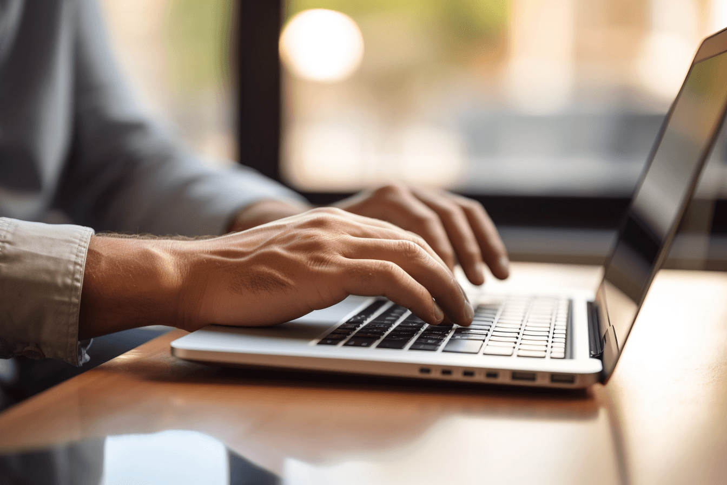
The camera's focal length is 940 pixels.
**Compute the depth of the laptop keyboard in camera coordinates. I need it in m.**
approx. 0.454 m

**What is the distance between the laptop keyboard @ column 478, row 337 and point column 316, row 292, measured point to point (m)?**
approx. 0.081 m

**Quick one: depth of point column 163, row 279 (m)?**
approx. 0.467 m

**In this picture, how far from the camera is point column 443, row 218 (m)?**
approx. 0.629 m

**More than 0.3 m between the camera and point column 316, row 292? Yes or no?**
yes

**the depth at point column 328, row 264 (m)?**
approx. 0.460 m

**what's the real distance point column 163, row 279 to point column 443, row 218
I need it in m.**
approx. 0.225 m

